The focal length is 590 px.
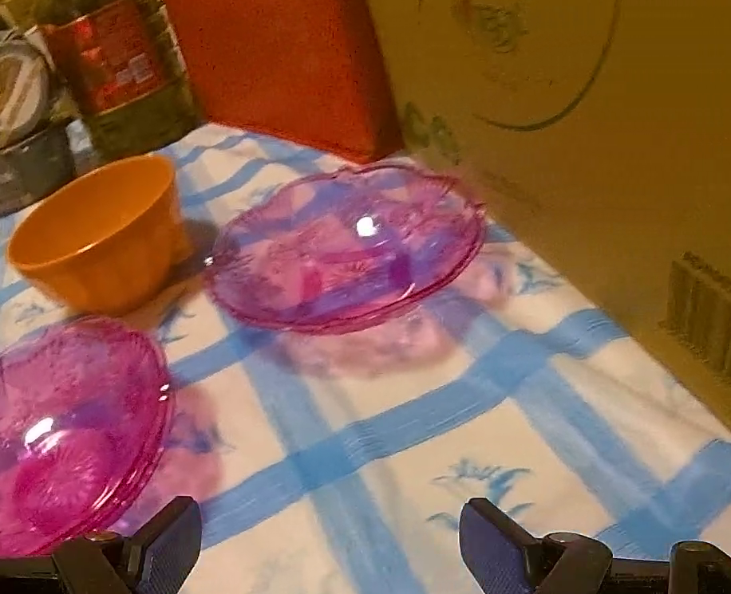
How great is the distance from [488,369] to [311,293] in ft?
0.472

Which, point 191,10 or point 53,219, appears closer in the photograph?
point 53,219

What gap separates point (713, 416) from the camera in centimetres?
26.3

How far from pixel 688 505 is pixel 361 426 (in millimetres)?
170

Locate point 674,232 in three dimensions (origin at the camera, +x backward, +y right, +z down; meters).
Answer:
(-0.245, 0.140, -0.032)

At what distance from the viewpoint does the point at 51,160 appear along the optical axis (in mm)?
680

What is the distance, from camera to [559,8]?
245 mm

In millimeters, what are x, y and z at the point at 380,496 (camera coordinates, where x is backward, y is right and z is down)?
(-271, 8, 94)

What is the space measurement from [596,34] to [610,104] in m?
0.033

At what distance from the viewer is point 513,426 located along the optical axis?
0.287 m

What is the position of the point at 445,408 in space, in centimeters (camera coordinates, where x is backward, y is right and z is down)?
(-30.4, 4.2, 5.7)

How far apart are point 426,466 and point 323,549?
0.064 meters

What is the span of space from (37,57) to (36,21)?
6.5 cm

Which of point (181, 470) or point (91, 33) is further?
point (91, 33)

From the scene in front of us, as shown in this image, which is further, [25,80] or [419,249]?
[25,80]

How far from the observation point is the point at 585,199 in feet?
1.004

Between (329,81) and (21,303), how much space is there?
0.353 m

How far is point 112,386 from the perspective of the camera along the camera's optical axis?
35.0cm

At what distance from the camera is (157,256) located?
16.82 inches

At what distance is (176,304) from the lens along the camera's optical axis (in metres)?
0.432

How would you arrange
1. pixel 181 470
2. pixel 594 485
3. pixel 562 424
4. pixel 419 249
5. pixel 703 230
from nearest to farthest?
pixel 703 230, pixel 594 485, pixel 562 424, pixel 181 470, pixel 419 249

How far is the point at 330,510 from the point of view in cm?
27.0

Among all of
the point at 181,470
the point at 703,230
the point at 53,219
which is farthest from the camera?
the point at 53,219
